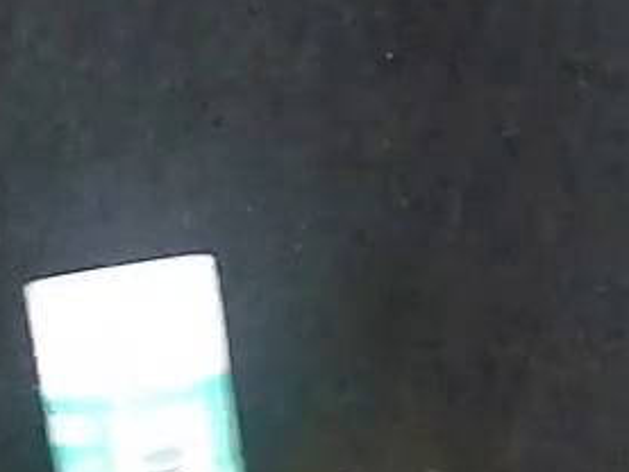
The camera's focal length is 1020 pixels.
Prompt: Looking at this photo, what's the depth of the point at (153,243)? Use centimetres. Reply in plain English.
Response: Somewhere near 16.8cm.

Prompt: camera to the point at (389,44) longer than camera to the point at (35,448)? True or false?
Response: True

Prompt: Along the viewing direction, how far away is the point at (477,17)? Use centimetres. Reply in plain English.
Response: Approximately 20.1cm.

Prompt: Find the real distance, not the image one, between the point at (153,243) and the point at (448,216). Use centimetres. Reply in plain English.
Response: 5.5cm or so.

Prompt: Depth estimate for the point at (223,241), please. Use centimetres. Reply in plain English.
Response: Close to 17.3cm.

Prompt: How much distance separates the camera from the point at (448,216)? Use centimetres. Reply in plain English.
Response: The camera is 19.0cm from the point at (448,216).

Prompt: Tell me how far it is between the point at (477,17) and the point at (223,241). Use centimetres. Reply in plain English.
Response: The distance is about 6.7cm.

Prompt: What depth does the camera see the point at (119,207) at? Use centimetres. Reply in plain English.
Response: Approximately 16.6cm.

